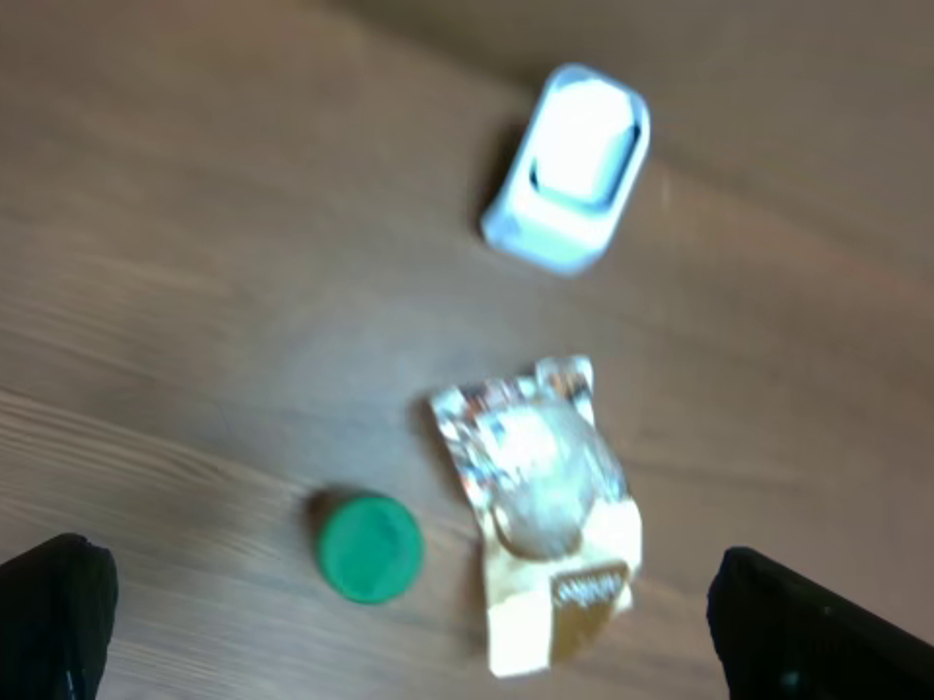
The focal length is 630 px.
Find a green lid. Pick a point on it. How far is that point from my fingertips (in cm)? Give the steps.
Where the fingertips would meet: pixel (401, 575), depth ≈ 9.5 cm
Green lid: pixel (372, 535), depth ≈ 39.2 cm
Ahead = object depth - fingertip depth = 39.2 - 9.5 = 29.7 cm
Right of the fingertips ≈ -2.1 cm
Down from the fingertips ≈ 8.0 cm
Total distance = √(ahead² + right² + down²) = √(29.7² + (-2.1)² + 8.0²) = 30.8 cm
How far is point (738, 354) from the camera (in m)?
0.576
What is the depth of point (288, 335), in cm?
48.1
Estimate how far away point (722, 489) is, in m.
0.551
